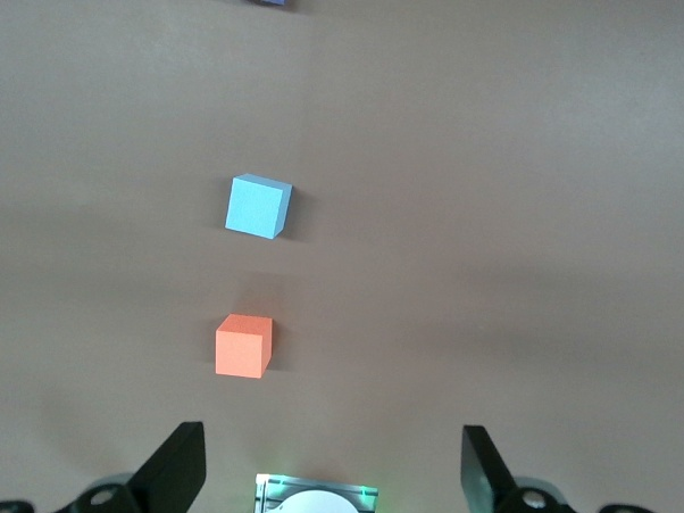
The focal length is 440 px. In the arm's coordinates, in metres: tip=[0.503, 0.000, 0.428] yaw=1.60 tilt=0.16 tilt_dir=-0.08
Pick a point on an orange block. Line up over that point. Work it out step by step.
Orange block: at (243, 340)
Spot straight below the gripper: (360, 229)
Gap right in the picture ≈ -0.151 m
Gap up in the picture ≈ -0.135 m
Picture right, in the arm's axes = (cos(yaw), sin(yaw)) = (cos(1.60), sin(1.60)) = (-0.029, 1.000)
Picture up, in the arm's axes = (-sin(yaw), cos(yaw)) = (-1.000, -0.029)
Move = gap right · picture right + gap up · picture up = -0.151 · (-0.029, 1.000) + (-0.135) · (-1.000, -0.029) = (0.139, -0.147) m
Target = tip + move = (0.503, 0.000) + (0.139, -0.147) = (0.642, -0.147) m
Distance to move = √(0.139² + (-0.147)²) = 0.202 m
Lined up before the move (within 0.02 m)? 0.202 ≥ 0.02, so no
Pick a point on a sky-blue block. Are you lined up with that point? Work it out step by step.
Sky-blue block: at (258, 199)
Spot straight below the gripper: (360, 229)
Gap right in the picture ≈ -0.117 m
Gap up in the picture ≈ 0.046 m
Picture right, in the arm's axes = (cos(yaw), sin(yaw)) = (cos(1.60), sin(1.60)) = (-0.029, 1.000)
Picture up, in the arm's axes = (-sin(yaw), cos(yaw)) = (-1.000, -0.029)
Move = gap right · picture right + gap up · picture up = -0.117 · (-0.029, 1.000) + 0.046 · (-1.000, -0.029) = (-0.043, -0.118) m
Target = tip + move = (0.503, 0.000) + (-0.043, -0.118) = (0.460, -0.118) m
Distance to move = √((-0.043)² + (-0.118)²) = 0.126 m
Lined up (within 0.02 m)? 0.126 ≥ 0.02, so no
